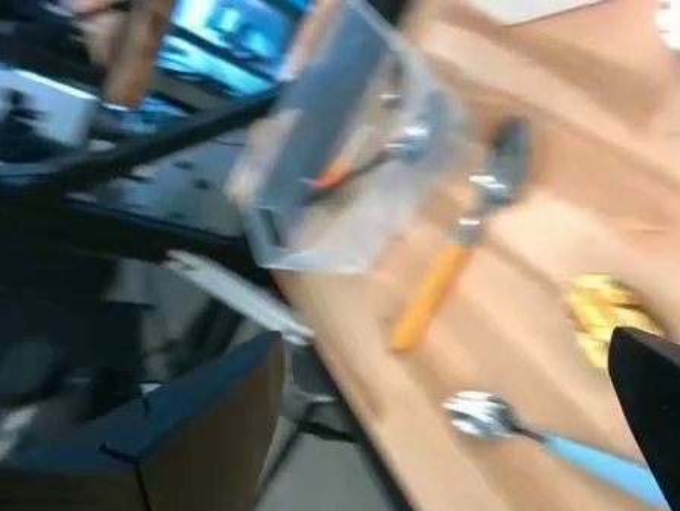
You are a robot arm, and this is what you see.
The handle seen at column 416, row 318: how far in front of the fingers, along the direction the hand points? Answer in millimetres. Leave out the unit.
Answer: 245
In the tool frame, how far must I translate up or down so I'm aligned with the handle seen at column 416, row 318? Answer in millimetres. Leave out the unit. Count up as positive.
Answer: -110
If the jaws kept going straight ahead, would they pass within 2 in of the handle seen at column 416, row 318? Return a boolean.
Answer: false
